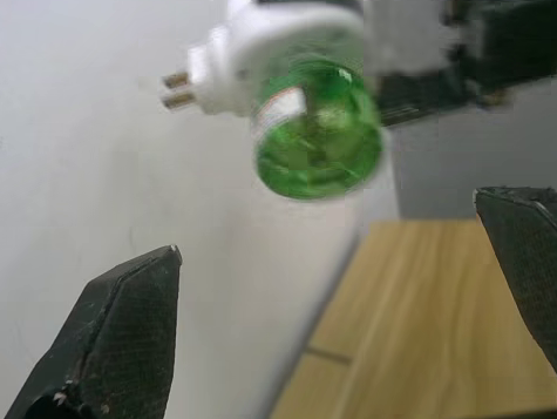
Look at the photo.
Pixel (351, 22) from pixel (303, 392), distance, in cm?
~31.1 centimetres
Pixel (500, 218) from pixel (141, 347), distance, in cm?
~7.5 centimetres
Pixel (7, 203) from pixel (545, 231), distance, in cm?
~20.9 centimetres
